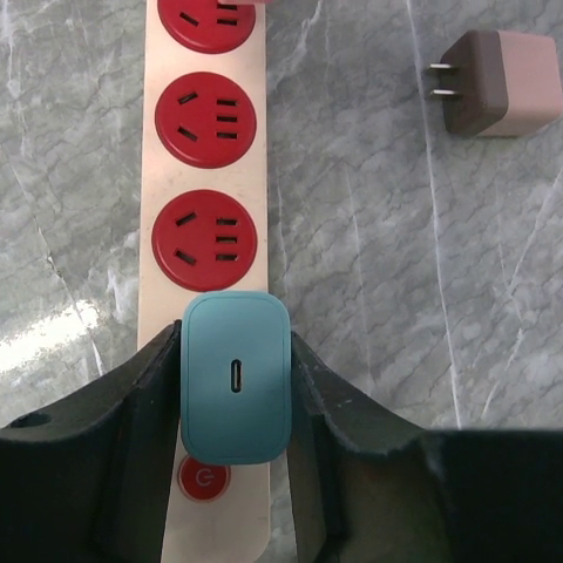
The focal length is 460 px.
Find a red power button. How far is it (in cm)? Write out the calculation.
Position in the image: (203, 476)
Edges: (179, 475), (227, 488)
Size in pixels = √((227 - 179)² + (488 - 475)²) = 50 px
Actual size ≈ 1.6 cm
Distance from the camera = focal length × actual size / size in pixels = 460 × 1.6 / 50 = 14.7 cm
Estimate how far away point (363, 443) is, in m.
0.063
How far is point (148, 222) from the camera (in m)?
0.160
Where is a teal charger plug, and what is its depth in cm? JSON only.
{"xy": [235, 379], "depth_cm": 12.1}
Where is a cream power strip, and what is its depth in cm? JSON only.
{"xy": [151, 177], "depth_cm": 16.2}
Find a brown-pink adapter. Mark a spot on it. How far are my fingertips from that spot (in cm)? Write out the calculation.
Where the fingertips would meet: pixel (234, 339), depth ≈ 14.9 cm
Brown-pink adapter: pixel (499, 82), depth ≈ 19.7 cm
Ahead = object depth - fingertip depth = 19.7 - 14.9 = 4.8 cm
Right of the fingertips ≈ 11.3 cm
Down from the fingertips ≈ -10.5 cm
Straight-line distance = √(ahead² + right² + down²) = √(4.8² + 11.3² + (-10.5)²) = 16.2 cm
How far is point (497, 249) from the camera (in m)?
0.218
